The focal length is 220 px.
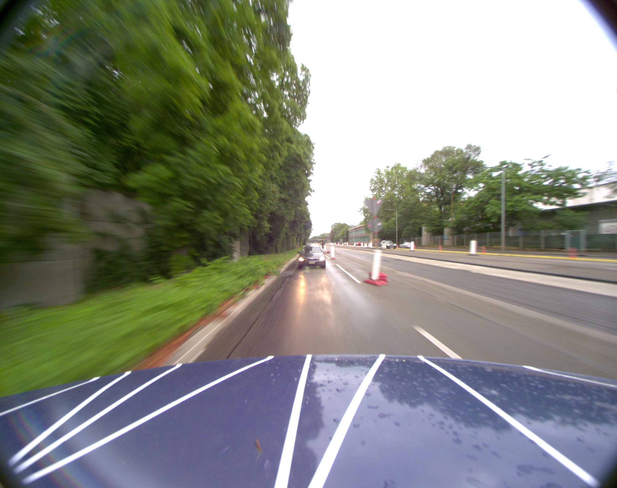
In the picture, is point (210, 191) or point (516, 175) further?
point (516, 175)

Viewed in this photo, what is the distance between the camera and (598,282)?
7275mm

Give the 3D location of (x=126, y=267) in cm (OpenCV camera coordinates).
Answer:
(-803, 92, 947)

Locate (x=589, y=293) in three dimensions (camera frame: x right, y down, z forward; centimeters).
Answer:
(835, 139, 646)

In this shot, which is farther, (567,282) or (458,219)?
(458,219)

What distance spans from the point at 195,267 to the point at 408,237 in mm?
59252

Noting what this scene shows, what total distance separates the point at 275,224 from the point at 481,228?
31.7 meters

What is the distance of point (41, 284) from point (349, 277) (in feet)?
35.6

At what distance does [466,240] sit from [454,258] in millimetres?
27062

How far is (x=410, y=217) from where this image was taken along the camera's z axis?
65.4 m

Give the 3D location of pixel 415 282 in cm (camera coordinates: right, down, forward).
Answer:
(434, 149, 885)

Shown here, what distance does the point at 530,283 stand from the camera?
7988mm

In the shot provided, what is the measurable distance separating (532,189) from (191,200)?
119 ft

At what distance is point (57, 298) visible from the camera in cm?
658

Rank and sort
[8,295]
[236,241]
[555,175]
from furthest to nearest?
[555,175] → [236,241] → [8,295]

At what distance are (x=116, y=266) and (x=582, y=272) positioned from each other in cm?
1938

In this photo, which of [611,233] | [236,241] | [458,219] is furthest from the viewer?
[458,219]

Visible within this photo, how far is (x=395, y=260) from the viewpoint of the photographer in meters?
18.8

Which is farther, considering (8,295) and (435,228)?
(435,228)

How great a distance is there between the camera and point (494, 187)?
1191 inches

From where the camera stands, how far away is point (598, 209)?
28.7 metres

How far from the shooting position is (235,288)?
6.27 metres

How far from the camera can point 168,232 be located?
29.4 ft
